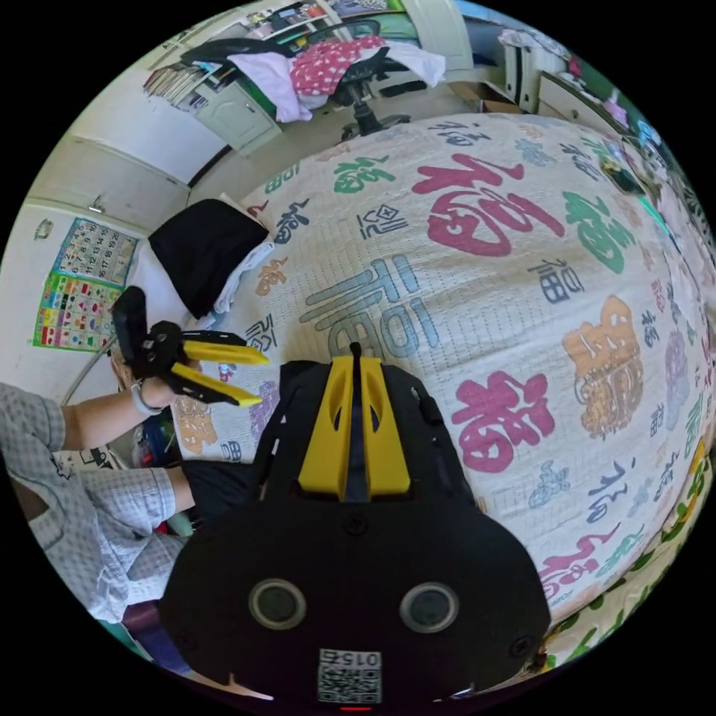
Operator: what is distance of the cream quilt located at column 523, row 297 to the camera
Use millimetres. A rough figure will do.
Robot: About 177 mm.
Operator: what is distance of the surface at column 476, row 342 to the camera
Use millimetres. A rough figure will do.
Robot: About 196 mm.
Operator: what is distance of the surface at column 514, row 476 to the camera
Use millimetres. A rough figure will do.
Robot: About 182 mm.
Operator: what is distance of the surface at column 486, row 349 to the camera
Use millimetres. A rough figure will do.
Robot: About 192 mm.
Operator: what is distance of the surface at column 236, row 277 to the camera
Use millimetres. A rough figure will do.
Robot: About 288 mm.
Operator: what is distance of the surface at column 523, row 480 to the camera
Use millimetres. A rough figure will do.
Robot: About 176 mm.
